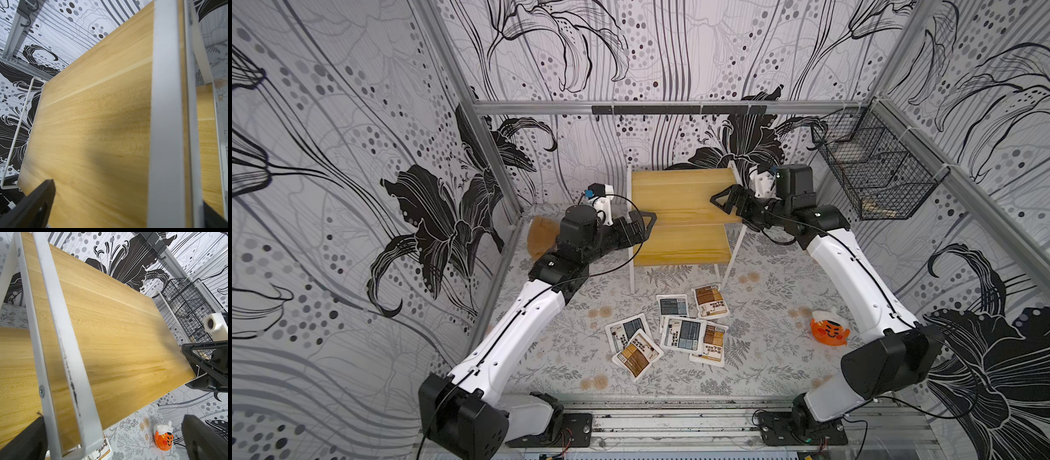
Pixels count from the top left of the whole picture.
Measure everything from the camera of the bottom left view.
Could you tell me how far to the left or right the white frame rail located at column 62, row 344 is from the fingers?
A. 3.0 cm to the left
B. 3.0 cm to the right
A
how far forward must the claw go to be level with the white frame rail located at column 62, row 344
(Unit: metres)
0.010 m
